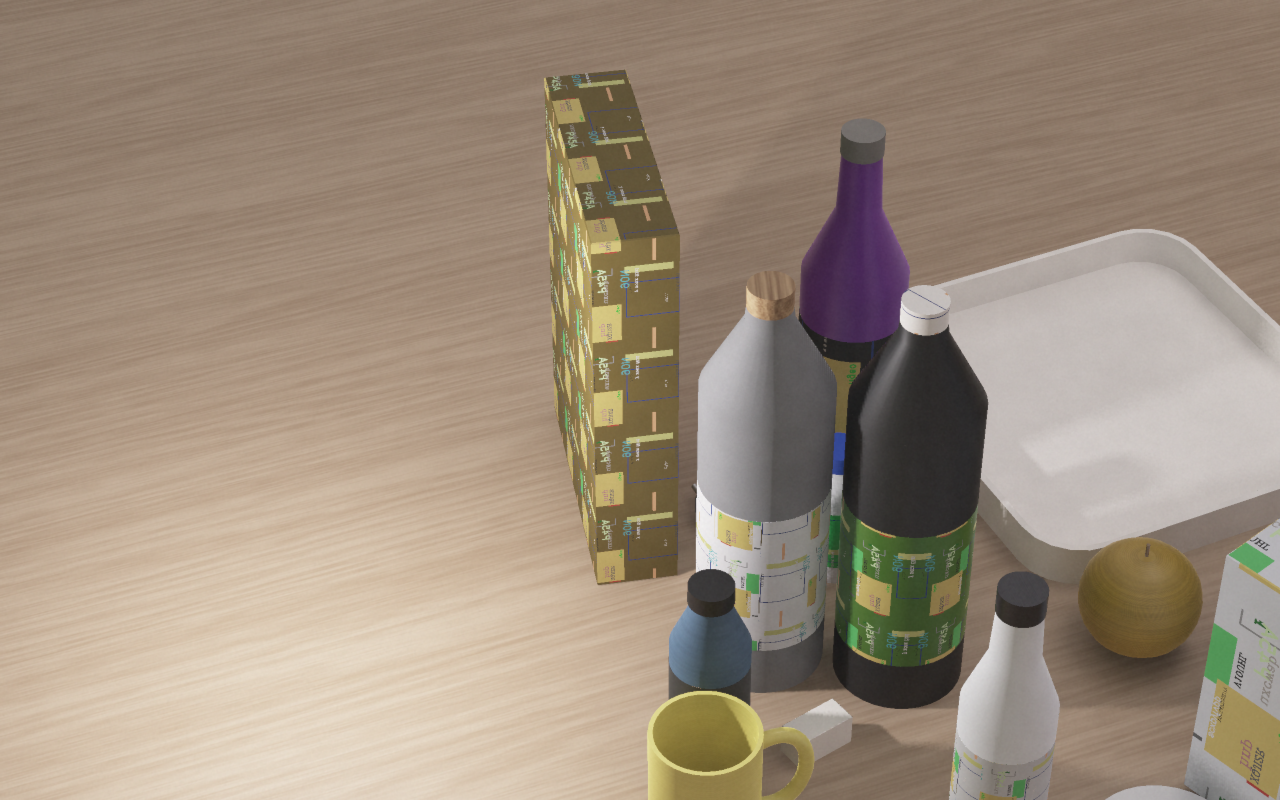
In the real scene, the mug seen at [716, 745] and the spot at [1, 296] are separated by 0.79 m, point to point.
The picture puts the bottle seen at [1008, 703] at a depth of 1.55 m.
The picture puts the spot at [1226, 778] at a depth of 1.68 m.
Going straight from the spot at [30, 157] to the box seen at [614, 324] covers 0.78 m.
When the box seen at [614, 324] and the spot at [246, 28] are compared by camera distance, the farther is the spot at [246, 28].
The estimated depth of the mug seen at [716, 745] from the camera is 1.67 m.
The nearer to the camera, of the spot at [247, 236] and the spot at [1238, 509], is the spot at [1238, 509].
